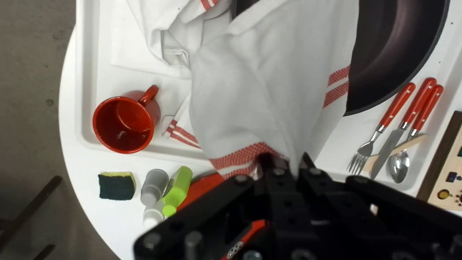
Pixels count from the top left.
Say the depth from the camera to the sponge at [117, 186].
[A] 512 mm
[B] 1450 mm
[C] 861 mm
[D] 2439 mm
[A]
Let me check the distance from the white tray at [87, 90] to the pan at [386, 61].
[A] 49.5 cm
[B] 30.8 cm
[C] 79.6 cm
[A]
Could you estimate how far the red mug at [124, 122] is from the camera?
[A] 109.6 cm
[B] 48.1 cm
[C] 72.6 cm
[B]
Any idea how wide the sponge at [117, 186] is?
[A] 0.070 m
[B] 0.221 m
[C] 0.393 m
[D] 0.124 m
[A]
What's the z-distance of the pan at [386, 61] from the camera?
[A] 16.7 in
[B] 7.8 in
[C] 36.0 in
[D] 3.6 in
[A]
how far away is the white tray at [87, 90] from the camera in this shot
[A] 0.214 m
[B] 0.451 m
[B]
